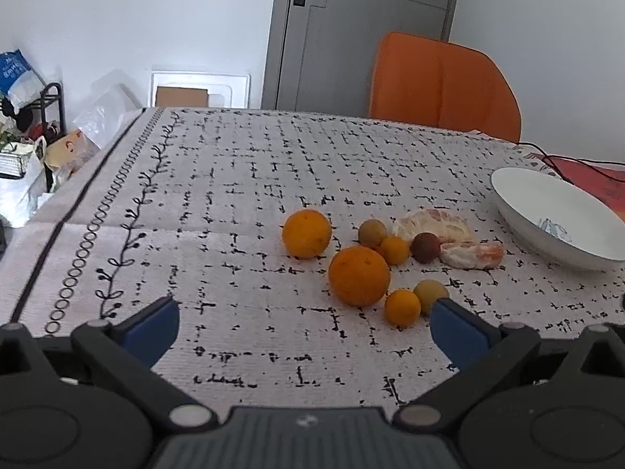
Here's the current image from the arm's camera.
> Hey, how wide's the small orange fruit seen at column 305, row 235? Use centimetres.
approx. 3.8 cm
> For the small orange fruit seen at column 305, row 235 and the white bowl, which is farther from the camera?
the white bowl
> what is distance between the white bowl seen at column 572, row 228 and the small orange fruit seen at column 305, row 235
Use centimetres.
approx. 35.6 cm
